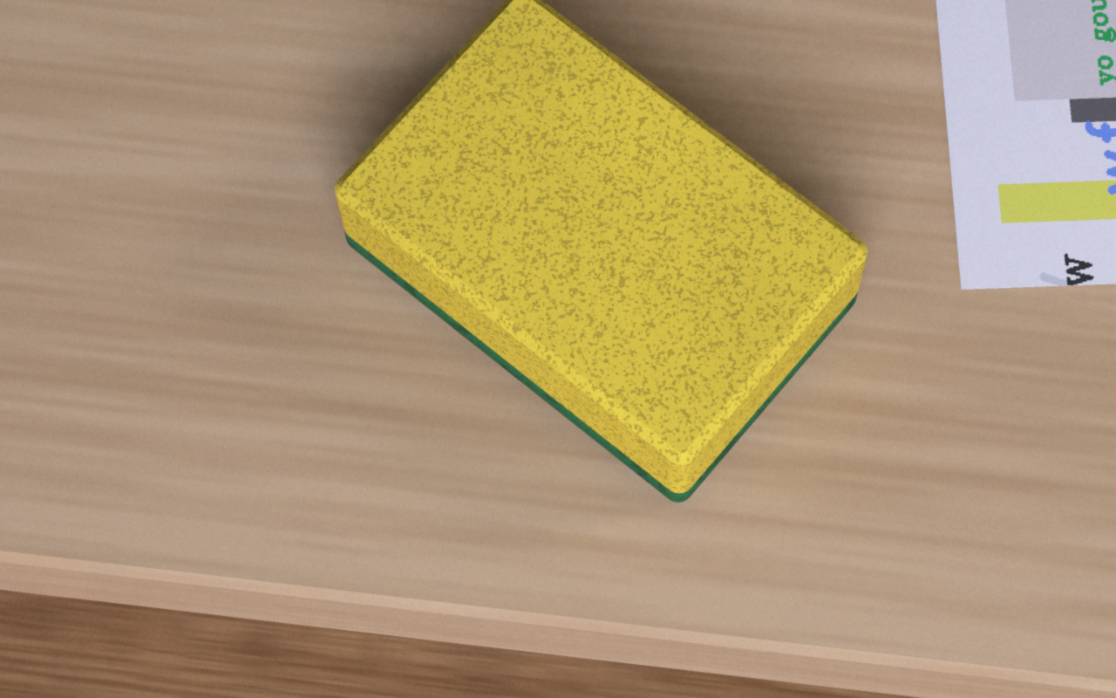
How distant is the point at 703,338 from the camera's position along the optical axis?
56.7cm

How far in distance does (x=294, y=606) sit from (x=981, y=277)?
6.56 inches

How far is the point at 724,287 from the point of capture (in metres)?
0.571

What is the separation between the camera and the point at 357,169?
22.88 inches

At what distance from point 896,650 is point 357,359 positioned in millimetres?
132

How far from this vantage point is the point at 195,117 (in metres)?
0.619

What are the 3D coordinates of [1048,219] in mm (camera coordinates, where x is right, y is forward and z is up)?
(109, 607, 29)

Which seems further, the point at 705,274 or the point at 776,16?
the point at 776,16

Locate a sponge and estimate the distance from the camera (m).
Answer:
(601, 243), 0.574 m

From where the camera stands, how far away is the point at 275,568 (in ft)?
1.915

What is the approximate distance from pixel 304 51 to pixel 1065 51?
6.80 inches

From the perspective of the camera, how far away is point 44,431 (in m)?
0.595

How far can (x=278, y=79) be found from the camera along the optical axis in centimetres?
62.2

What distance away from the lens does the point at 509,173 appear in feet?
1.904

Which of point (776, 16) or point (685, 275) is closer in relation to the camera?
point (685, 275)

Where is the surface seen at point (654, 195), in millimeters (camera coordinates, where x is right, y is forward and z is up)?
(20, 578, 32)

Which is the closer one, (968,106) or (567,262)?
(567,262)

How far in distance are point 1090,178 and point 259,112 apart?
0.613 ft
